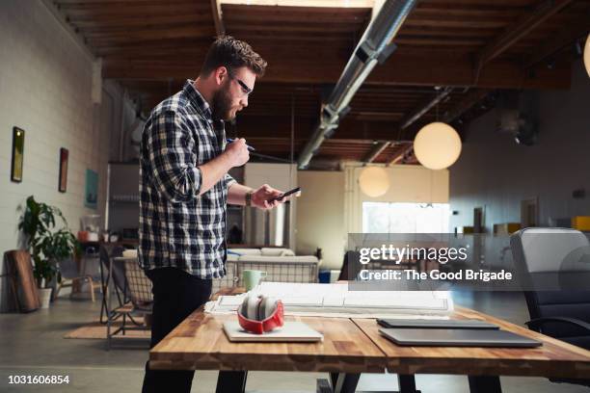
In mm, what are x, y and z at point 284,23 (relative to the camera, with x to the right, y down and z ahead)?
(-127, -2167, 8297)

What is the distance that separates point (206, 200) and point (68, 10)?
7223 millimetres

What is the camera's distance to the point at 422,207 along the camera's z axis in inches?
774

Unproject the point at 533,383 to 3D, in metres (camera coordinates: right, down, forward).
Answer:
(1.44, 1.13, 4.00)

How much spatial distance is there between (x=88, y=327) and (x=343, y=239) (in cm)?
1497

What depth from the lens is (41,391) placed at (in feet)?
11.8

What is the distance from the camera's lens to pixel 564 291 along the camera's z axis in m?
3.00

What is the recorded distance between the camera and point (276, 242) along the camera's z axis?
41.8 feet

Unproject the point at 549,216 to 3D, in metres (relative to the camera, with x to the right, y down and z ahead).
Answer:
(3.96, 0.31, 10.34)

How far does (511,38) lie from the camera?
8.11 meters

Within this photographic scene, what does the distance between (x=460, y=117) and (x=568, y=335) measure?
12279 mm

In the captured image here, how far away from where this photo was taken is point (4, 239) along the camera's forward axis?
6953 mm

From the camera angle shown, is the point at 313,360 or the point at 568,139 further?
the point at 568,139

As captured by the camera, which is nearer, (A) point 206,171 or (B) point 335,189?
(A) point 206,171

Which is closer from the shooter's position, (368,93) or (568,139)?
(568,139)

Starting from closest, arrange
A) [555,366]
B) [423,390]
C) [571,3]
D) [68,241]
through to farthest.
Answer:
[555,366] → [423,390] → [571,3] → [68,241]

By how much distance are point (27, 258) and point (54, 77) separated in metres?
2.34

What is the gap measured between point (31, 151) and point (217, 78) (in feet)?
21.0

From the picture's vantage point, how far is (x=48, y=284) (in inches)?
340

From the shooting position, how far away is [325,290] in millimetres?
1795

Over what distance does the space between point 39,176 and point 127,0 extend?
91.2 inches

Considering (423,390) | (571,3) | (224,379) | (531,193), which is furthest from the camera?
(531,193)

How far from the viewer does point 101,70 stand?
1007 cm
